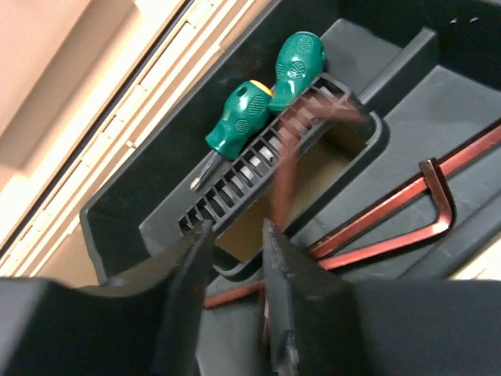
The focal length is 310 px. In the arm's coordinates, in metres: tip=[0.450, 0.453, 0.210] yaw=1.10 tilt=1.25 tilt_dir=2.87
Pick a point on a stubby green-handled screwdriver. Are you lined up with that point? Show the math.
Stubby green-handled screwdriver: at (246, 113)
Spot straight below the gripper: (287, 242)
Error right in the image ≈ -0.022 m
Error up in the image ≈ 0.093 m
Image right, in the arm's axes = (cos(yaw), sin(yaw)) = (cos(1.10), sin(1.10)) = (0.454, 0.891)
Image up, in the arm's axes = (-sin(yaw), cos(yaw)) = (-0.891, 0.454)
Move = error right · image right + error up · image up = -0.022 · (0.454, 0.891) + 0.093 · (-0.891, 0.454) = (-0.093, 0.023) m
New position = tip + move = (0.450, 0.453) + (-0.093, 0.023) = (0.357, 0.476) m
Length of the move = √((-0.093)² + 0.023²) = 0.096 m
Lined up (within 0.02 m)? 0.096 ≥ 0.02, so no
